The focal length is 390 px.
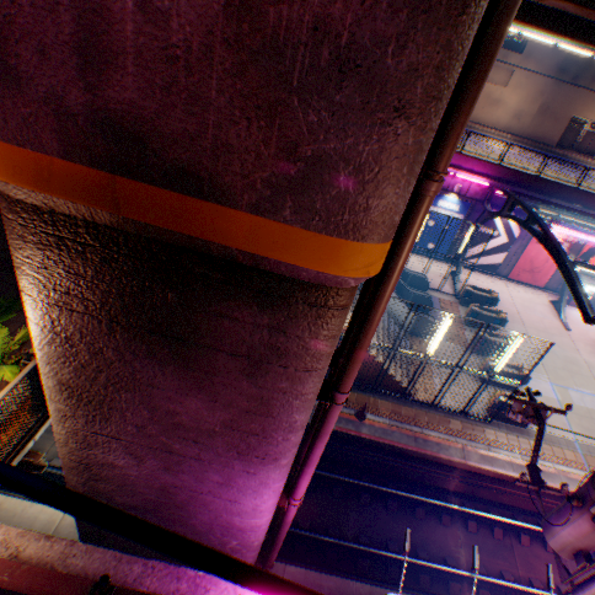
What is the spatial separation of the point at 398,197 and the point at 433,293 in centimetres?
2179

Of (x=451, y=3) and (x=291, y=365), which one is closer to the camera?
(x=451, y=3)

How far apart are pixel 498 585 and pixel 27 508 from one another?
14082 mm

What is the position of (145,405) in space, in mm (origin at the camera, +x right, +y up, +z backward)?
(-1636, -1161, -4546)

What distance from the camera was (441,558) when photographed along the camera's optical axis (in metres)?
13.2

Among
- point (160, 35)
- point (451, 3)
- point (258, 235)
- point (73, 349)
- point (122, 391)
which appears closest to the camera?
point (451, 3)

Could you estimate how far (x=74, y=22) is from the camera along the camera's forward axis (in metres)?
2.30

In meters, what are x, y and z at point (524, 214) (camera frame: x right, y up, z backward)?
(14.33, 5.25, -23.36)

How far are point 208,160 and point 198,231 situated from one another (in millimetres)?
569

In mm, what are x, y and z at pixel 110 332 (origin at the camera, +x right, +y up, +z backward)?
(-1761, -319, -3938)

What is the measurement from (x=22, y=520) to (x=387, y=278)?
12292 millimetres

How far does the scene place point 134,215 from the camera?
3.02m

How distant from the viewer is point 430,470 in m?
15.1

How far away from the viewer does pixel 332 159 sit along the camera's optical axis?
2478 mm

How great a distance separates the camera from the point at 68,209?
124 inches

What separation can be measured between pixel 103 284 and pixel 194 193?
1.37 meters

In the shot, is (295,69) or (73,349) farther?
(73,349)

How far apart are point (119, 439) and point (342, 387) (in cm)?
279

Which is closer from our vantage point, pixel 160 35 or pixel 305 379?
pixel 160 35

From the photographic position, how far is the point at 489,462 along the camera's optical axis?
14.9 meters

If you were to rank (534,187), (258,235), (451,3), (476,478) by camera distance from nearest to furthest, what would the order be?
(451,3)
(258,235)
(476,478)
(534,187)

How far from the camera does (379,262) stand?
10.0ft

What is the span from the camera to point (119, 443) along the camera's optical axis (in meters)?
5.11
